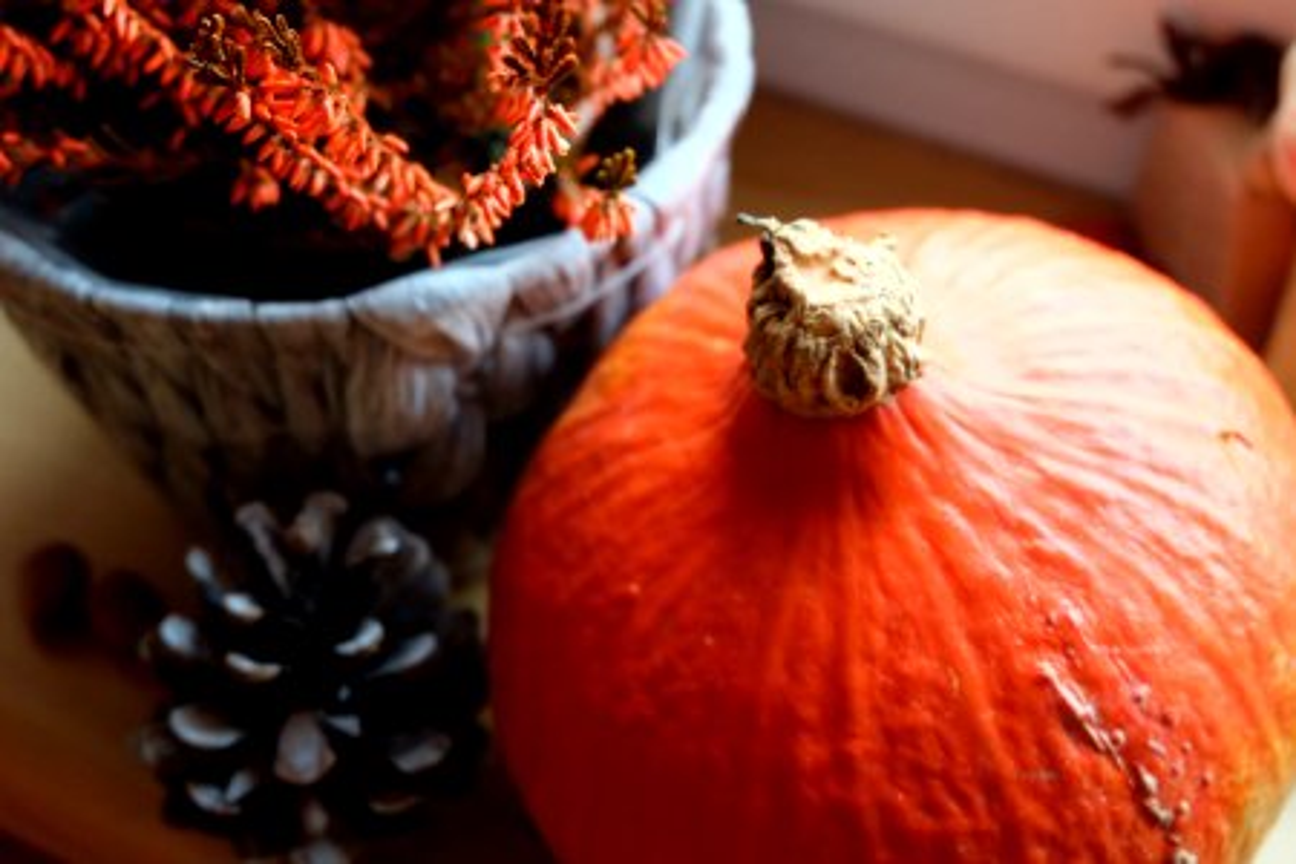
**Question:** please estimate depth for the dried pumpkin stem at (x=830, y=321)
Round it. Reply in plain English.
**Answer:** The depth of the dried pumpkin stem at (x=830, y=321) is 41 centimeters.

**Question:** please estimate depth for the dark seed at (x=56, y=594)
Round it. Reply in plain English.
**Answer:** The depth of the dark seed at (x=56, y=594) is 52 centimeters.

**Question:** Jaw opening for the dried pumpkin stem at (x=830, y=321)? Round it. Reply in plain English.
**Answer:** The breadth of the dried pumpkin stem at (x=830, y=321) is about 3 centimeters.

**Question:** how long is the dark seed at (x=56, y=594)
Round it. Reply in plain English.
**Answer:** Measured end to end, the dark seed at (x=56, y=594) is approximately 2 centimeters.

